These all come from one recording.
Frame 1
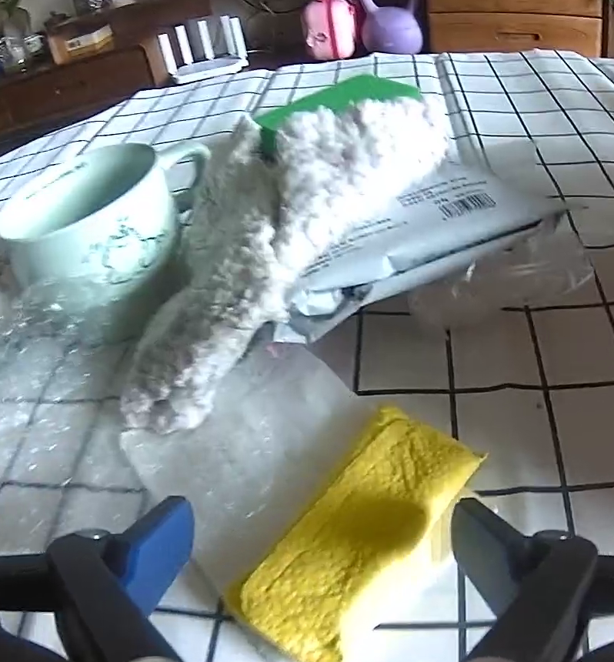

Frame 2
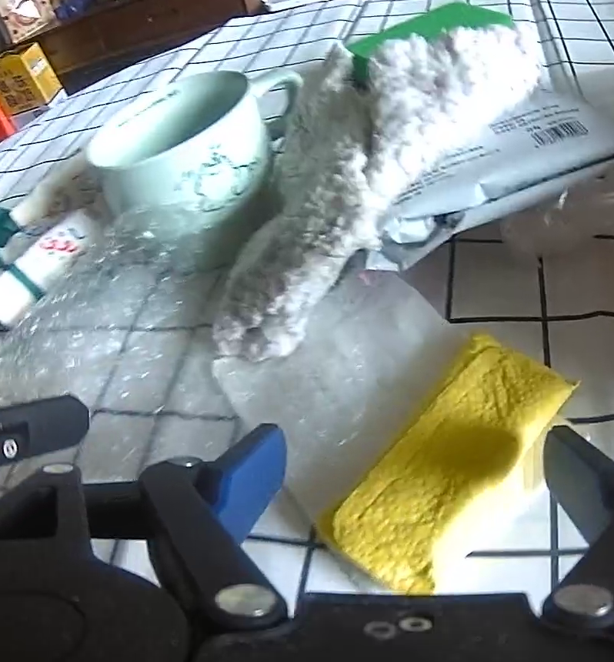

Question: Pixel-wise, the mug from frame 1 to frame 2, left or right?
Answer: Right.

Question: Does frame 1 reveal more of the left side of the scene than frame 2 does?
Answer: No.

